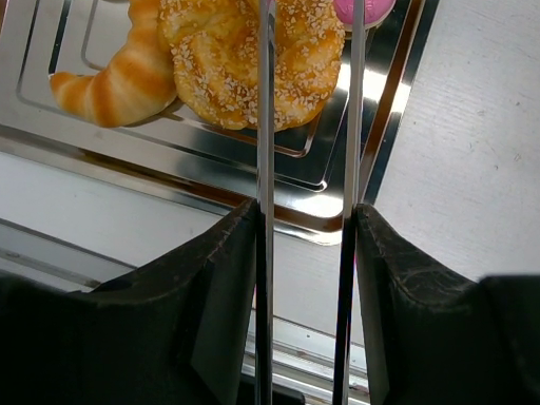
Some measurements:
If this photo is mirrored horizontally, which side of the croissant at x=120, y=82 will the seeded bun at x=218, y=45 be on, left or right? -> Left.
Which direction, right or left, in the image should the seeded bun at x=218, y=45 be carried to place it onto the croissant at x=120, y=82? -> Left.
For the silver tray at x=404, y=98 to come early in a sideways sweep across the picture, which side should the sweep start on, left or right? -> Right.
